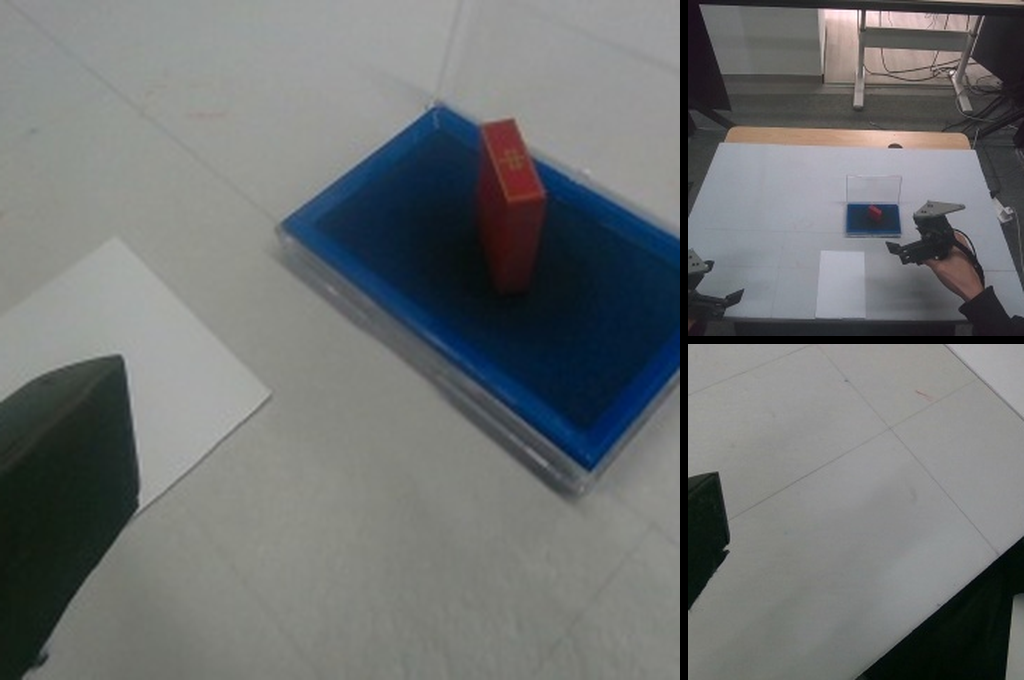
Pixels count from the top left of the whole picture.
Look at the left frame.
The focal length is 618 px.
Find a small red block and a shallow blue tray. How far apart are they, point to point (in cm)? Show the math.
Small red block: at (508, 202), depth ≈ 16.1 cm
Shallow blue tray: at (647, 392), depth ≈ 17.5 cm
Difference in the image plane ≈ 6.6 cm
Depth difference = 17.5 − 16.1 = 1.4 cm
Total distance = √(difference in the image plane² + depth difference²) = √(6.6² + 1.4²) = 6.7 cm
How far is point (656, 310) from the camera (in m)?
0.189
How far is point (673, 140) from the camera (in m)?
0.244
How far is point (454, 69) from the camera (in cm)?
28.2
